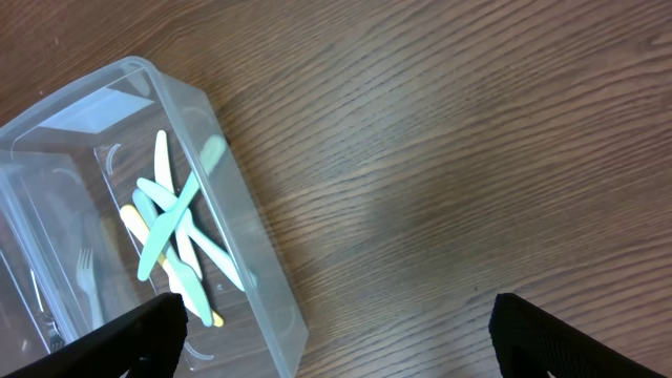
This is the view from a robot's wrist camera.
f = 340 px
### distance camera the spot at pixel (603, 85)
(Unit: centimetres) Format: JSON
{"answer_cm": 29}

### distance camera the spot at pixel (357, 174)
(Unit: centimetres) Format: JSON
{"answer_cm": 34}

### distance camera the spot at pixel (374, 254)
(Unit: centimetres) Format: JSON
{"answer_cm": 35}

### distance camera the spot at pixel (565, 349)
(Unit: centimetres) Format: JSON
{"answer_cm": 7}

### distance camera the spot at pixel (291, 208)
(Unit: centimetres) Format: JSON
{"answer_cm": 36}

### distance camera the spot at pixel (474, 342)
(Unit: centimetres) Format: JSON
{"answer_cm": 34}

